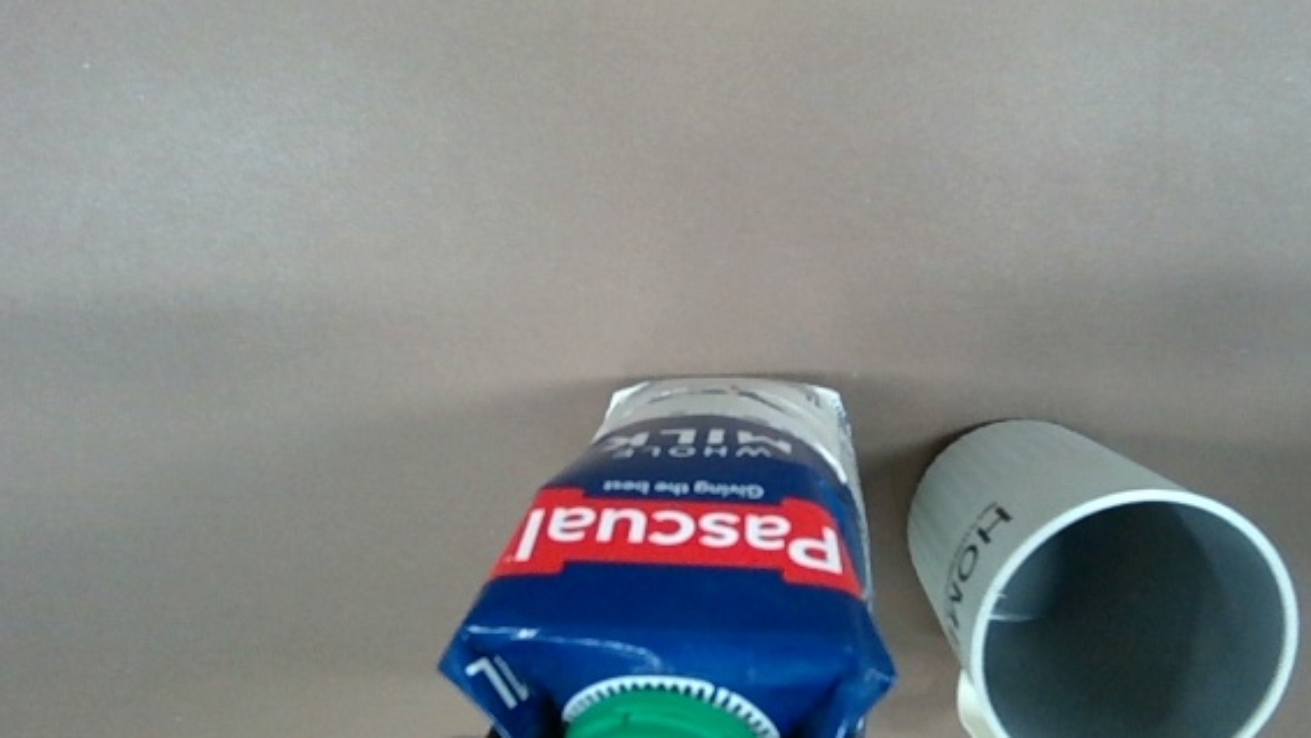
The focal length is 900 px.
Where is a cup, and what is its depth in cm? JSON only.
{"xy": [1119, 609], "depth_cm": 29.3}
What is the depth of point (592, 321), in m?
0.301
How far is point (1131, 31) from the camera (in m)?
0.285
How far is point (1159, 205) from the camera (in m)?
0.296
